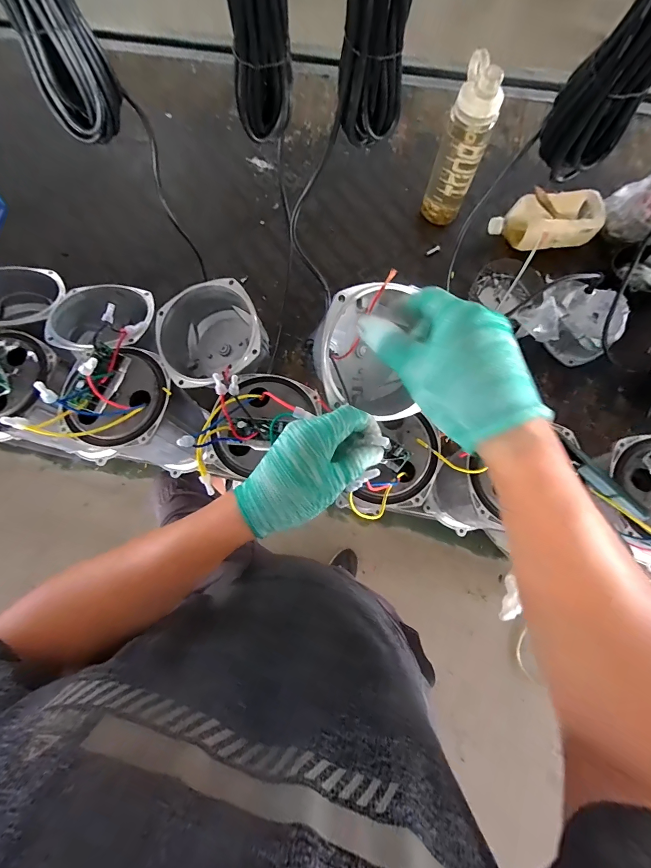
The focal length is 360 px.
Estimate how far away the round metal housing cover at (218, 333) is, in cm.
47.9
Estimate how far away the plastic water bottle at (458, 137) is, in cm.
66.8
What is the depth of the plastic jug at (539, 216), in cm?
73.4
